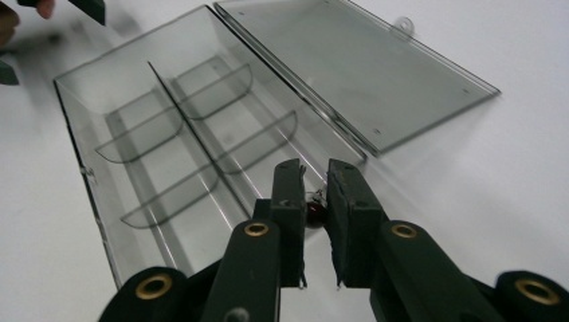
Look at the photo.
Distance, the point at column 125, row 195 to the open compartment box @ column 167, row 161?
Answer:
Roughly 1.4 inches
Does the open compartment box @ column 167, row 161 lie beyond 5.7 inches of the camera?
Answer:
Yes
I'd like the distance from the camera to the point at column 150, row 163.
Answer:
Roughly 8.2 inches
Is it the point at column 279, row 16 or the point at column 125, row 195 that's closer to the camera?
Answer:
The point at column 125, row 195
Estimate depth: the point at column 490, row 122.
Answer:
Roughly 7.5 inches
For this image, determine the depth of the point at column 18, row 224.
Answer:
Roughly 7.8 inches
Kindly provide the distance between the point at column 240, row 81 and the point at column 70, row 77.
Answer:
Roughly 4.7 inches
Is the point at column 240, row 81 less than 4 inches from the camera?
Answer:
No
